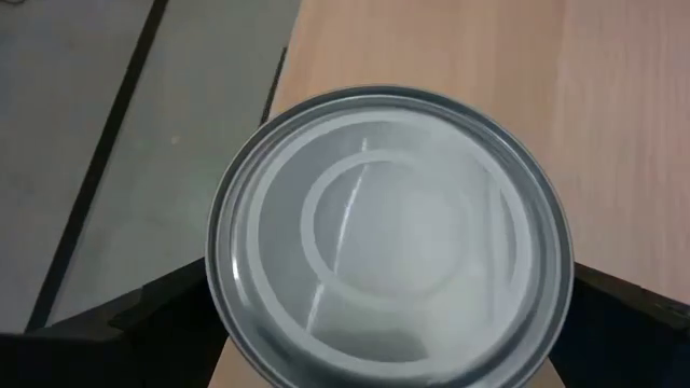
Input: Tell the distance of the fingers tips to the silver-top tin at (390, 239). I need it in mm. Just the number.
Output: 28
